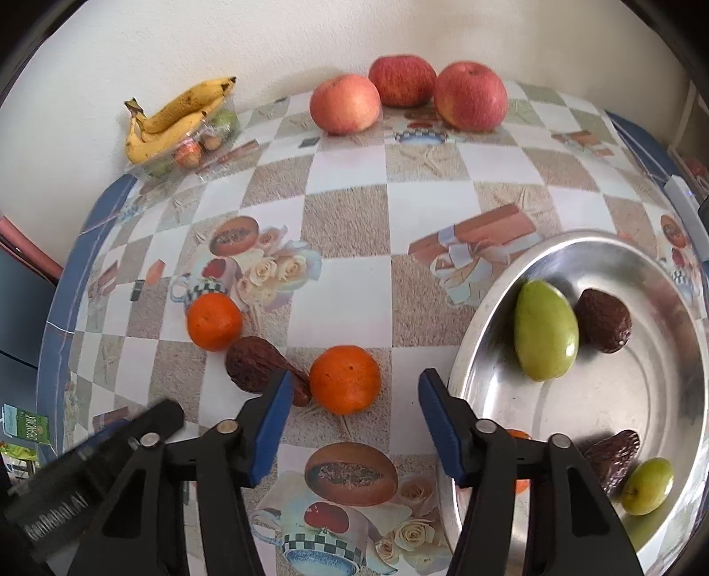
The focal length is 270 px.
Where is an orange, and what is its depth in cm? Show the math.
Location: (345, 383)
Opposite edges: (309, 384), (380, 375)
Apparent size = sqrt((380 - 309)**2 + (384 - 375)**2) = 72 px
Real size ~ 3.5 cm
Distance = focal length * real size / apparent size = 270 * 3.5 / 72 = 13.1 cm
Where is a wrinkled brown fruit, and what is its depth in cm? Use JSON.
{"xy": [252, 356], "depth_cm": 13.7}
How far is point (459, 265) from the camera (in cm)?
16.1
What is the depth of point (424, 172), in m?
0.191
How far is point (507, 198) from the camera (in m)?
0.166
